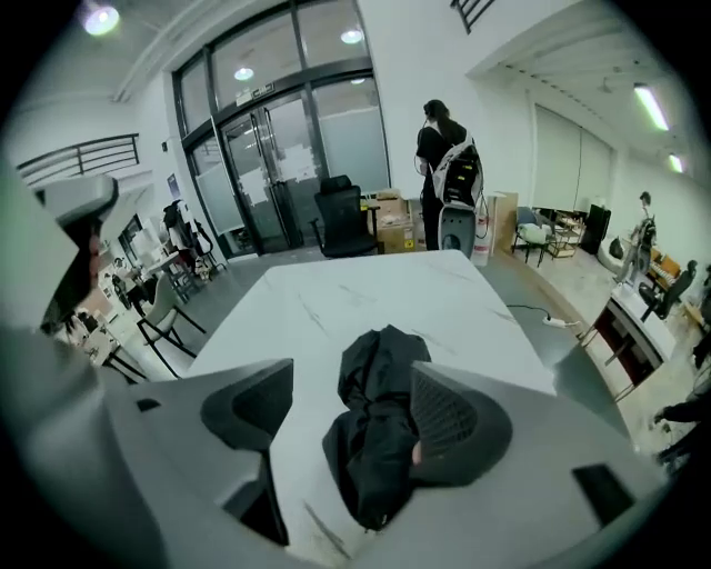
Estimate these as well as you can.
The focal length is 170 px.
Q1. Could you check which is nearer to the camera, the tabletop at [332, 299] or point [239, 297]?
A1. The tabletop at [332, 299].

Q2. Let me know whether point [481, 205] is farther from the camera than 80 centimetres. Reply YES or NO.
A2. YES.

